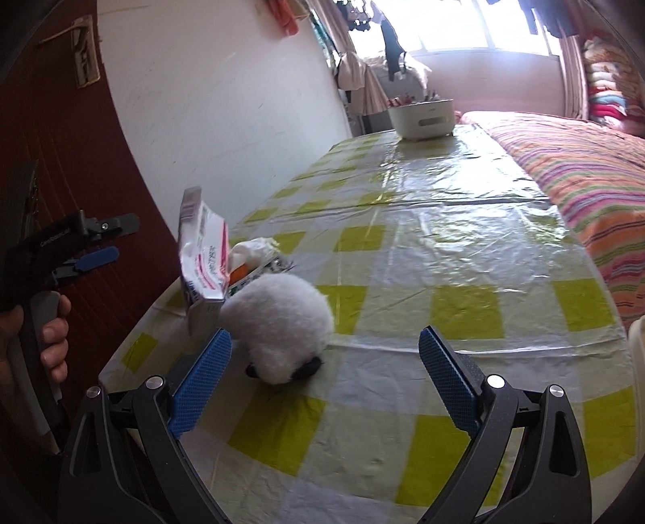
Given the point at (x=440, y=433) and the point at (x=294, y=426), return the one farther from the camera.
the point at (x=294, y=426)
Which is the more faraway one, the point at (x=450, y=78) or the point at (x=125, y=188)?
the point at (x=450, y=78)
what depth is the point at (x=378, y=375) at
5.8 inches
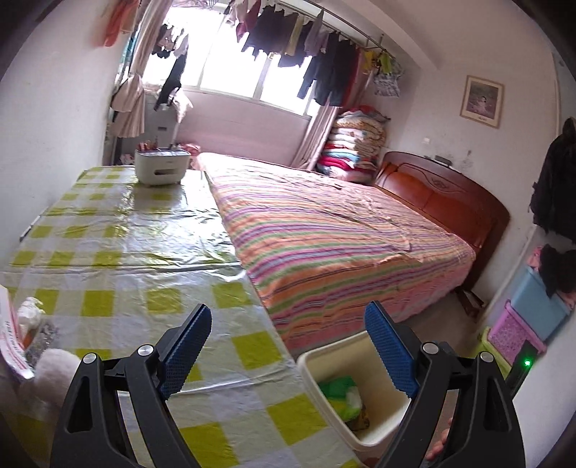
Given the point at (x=427, y=111) and the point at (x=270, y=308), return the one farther from the camera.
the point at (x=427, y=111)
Which is the more faraway one, the point at (x=440, y=92) or the point at (x=214, y=322)?
the point at (x=440, y=92)
what depth is the point at (x=453, y=245) at
51.9 inches
